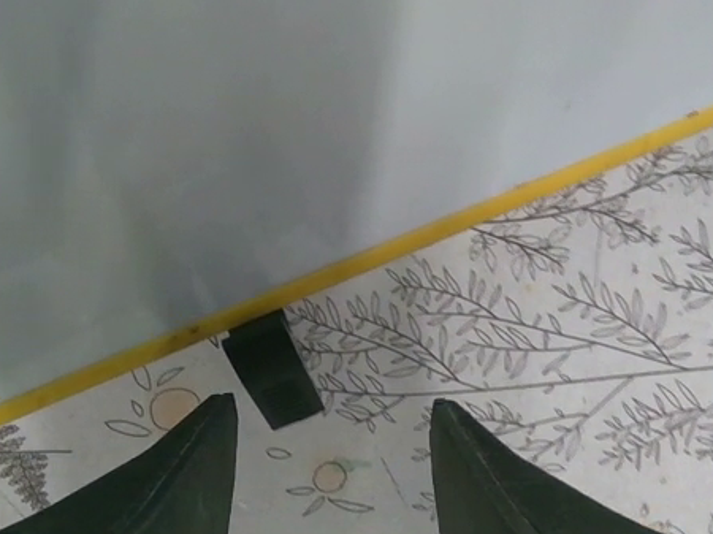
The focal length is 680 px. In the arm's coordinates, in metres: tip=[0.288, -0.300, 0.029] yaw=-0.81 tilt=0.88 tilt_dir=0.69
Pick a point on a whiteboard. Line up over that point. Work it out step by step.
Whiteboard: at (29, 144)
Where the gripper would land: (329, 403)
Gap right in the image ≈ -0.046 m
Gap up in the image ≈ 0.043 m
Image right, in the arm's axes = (cos(yaw), sin(yaw)) = (cos(-0.81), sin(-0.81)) = (0.689, -0.724)
Image up, in the arm's axes = (-sin(yaw), cos(yaw)) = (0.724, 0.689)
Move = gap right × image right + gap up × image up = -0.046 × (0.689, -0.724) + 0.043 × (0.724, 0.689) = (-0.001, 0.063) m
Target = tip + move = (0.288, -0.300) + (-0.001, 0.063) = (0.287, -0.237) m
Distance to move = √((-0.001)² + 0.063²) = 0.063 m
Lined up already (within 0.02 m)? 0.063 ≥ 0.02, so no
